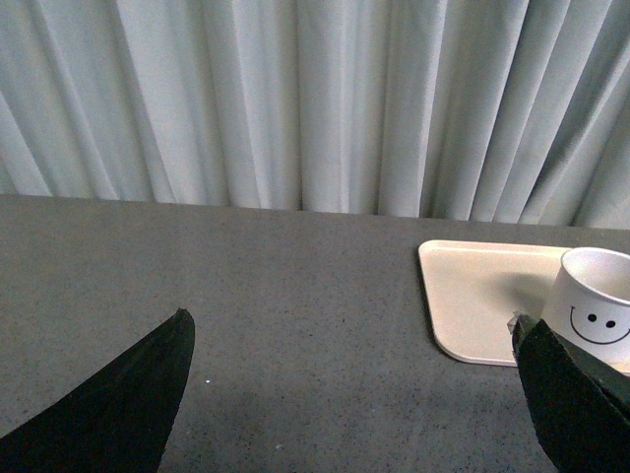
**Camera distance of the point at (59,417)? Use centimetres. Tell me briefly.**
It's roughly 6.4 centimeters from the lens.

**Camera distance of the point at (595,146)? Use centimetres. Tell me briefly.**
It's roughly 60.1 centimeters from the lens.

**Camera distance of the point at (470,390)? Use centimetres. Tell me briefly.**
It's roughly 37.4 centimeters from the lens.

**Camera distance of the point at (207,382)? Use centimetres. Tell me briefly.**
It's roughly 37.8 centimeters from the lens.

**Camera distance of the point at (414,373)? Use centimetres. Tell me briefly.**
It's roughly 39.1 centimeters from the lens.

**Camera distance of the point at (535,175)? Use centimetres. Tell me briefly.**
It's roughly 61.5 centimeters from the lens.

